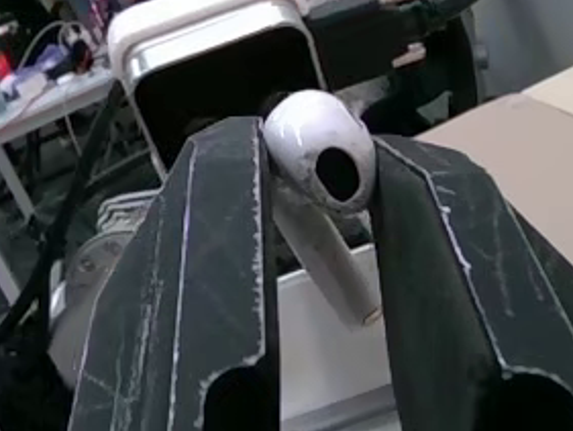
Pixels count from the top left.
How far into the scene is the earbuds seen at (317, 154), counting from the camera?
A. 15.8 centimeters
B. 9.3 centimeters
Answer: B. 9.3 centimeters
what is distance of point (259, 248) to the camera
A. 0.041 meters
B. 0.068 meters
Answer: B. 0.068 meters
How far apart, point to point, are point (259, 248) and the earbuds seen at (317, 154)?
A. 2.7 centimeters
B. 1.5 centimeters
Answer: A. 2.7 centimeters
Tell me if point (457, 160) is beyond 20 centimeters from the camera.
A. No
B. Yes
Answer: A. No
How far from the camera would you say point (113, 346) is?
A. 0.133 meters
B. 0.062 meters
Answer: B. 0.062 meters
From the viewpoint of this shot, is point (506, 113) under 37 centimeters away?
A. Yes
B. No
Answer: B. No
